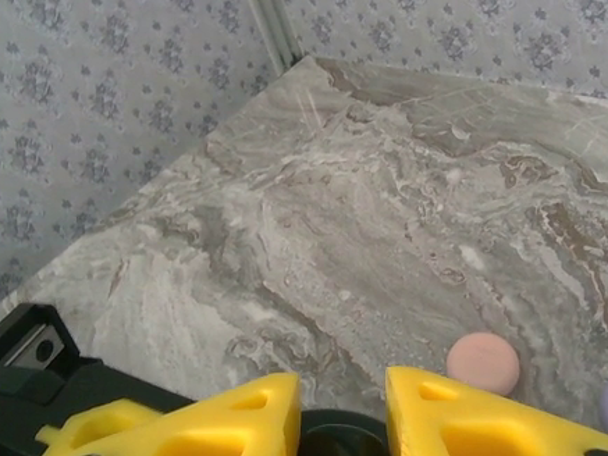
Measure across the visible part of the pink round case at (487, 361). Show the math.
True size: about 4.7 cm
Edge pixels: (453, 348), (519, 374)
Size in pixels = sqrt((519 - 453)^2 + (374 - 348)^2) = 71 px
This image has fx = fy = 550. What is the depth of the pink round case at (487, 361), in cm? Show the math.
Distance from the camera = focal length * true size / size in pixels = 550 * 4.7 / 71 = 36.4 cm
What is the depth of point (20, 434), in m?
0.116
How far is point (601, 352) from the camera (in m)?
0.374
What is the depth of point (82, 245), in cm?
64.6
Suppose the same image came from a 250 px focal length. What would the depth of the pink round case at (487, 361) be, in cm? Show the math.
Distance from the camera = focal length * true size / size in pixels = 250 * 4.7 / 71 = 16.5 cm
